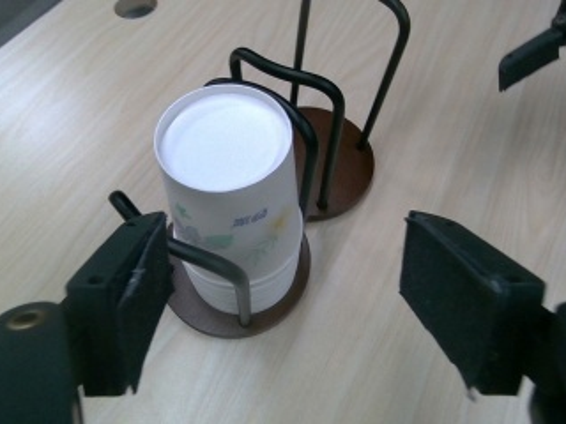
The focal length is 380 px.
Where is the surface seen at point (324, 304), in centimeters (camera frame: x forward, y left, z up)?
(26.1, -2.7, -6.2)

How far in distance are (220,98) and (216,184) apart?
0.044m

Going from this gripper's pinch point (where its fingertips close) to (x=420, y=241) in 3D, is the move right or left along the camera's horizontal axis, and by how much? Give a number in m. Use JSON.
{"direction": "right", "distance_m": 0.032}

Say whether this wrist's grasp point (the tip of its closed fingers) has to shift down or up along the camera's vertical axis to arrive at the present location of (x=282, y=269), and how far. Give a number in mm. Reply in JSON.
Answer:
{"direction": "down", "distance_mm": 24}

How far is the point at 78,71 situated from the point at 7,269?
0.684ft

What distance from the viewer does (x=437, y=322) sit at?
0.088 metres

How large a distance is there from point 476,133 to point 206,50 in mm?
264

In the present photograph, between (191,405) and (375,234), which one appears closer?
(191,405)

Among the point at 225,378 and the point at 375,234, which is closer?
the point at 225,378

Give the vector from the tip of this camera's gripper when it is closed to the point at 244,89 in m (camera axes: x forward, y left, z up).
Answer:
(0.044, 0.016, 0.057)

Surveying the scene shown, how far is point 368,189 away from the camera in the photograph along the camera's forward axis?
30.7cm

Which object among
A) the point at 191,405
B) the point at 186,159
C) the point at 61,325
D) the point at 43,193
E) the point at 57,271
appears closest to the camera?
the point at 61,325

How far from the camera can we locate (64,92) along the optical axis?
346mm

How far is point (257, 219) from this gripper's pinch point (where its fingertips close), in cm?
4.2

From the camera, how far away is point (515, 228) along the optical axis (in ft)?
0.973

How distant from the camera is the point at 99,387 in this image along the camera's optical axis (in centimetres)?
6.9

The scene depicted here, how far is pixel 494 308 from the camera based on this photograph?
0.070 m

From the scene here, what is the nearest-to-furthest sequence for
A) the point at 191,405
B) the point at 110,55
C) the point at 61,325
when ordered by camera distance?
the point at 61,325 → the point at 191,405 → the point at 110,55

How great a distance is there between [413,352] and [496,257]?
193 millimetres

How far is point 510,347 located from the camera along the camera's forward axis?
7.2cm

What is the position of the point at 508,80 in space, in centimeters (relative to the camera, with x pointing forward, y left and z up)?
(26.9, -15.0, 8.8)

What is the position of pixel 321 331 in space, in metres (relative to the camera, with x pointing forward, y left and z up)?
(0.253, -0.024, -0.078)

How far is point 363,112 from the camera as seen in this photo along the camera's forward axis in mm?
347

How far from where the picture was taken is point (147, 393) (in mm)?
228

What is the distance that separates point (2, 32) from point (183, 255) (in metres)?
1.496

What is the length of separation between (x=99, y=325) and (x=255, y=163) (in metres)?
0.089

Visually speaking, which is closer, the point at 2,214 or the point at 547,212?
the point at 2,214
